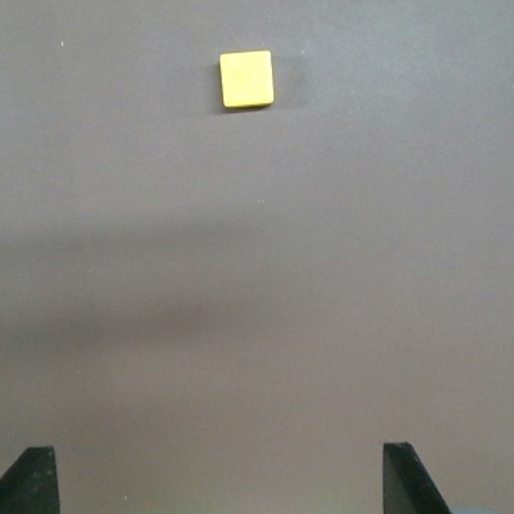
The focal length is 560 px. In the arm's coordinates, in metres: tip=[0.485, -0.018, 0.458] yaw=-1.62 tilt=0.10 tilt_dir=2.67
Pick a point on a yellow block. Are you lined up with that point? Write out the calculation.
Yellow block: pixel (245, 70)
Going straight down, the gripper lands at: (259, 219)
Error right in the image ≈ -0.011 m
Error up in the image ≈ 0.155 m
Image right, in the arm's axes = (cos(yaw), sin(yaw)) = (cos(-1.62), sin(-1.62)) = (-0.049, -0.999)
Image up, in the arm's axes = (-sin(yaw), cos(yaw)) = (0.999, -0.049)
Move = error right × image right + error up × image up = -0.011 × (-0.049, -0.999) + 0.155 × (0.999, -0.049) = (0.155, 0.003) m
New position = tip + move = (0.485, -0.018) + (0.155, 0.003) = (0.640, -0.015) m
Distance to move = √(0.155² + 0.003²) = 0.155 m
Lined up (within 0.02 m)? 0.155 ≥ 0.02, so no
